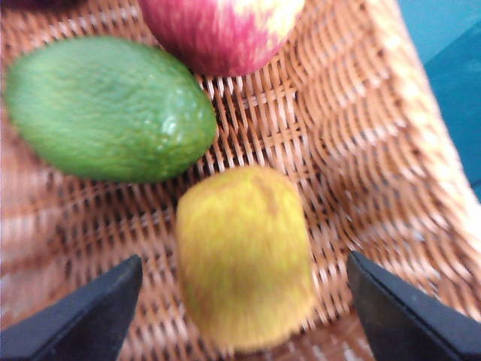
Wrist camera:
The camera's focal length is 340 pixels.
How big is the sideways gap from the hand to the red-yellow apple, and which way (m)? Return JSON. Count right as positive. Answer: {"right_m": -0.011}
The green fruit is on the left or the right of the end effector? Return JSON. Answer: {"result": "left"}
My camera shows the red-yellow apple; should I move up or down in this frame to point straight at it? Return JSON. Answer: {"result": "up"}
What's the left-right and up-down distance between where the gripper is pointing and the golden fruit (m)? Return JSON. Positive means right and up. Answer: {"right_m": -0.002, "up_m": 0.002}
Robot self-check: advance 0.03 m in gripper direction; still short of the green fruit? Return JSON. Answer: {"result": false}
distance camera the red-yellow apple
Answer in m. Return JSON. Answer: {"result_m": 0.128}
